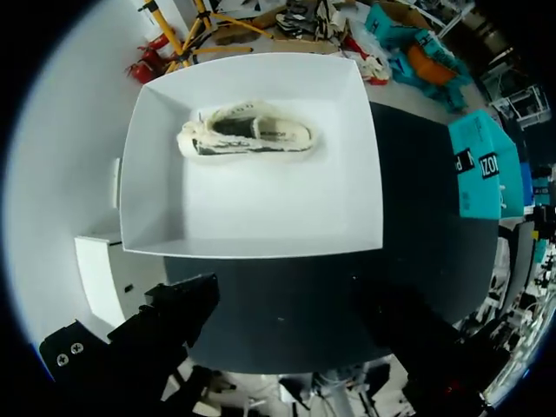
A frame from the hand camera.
Input: If I'm looking through this camera, how far away is the spot at (328,140), in cm?
Output: The camera is 34.0 cm from the spot at (328,140).
Input: camera to the shoe at (247,139) distance pls
In cm, please.
Output: Around 25.3 cm.
Input: Which one is more in the foreground, the spot at (160,111) or the spot at (190,103)?
Output: the spot at (160,111)
Input: how far apart the shoe at (247,139) and the white box at (261,218)
In cm, please.
Output: Approximately 14.9 cm.
Input: What's the depth of the white box at (261,218) in this frame, in cm?
Output: 34.3 cm from the camera.
Input: how about the spot at (171,209), is it farther than 70 cm from the camera
Write 1 for yes and 0 for no.
Output: 0
Input: the depth at the spot at (328,204), in cm?
Output: Around 34.4 cm.
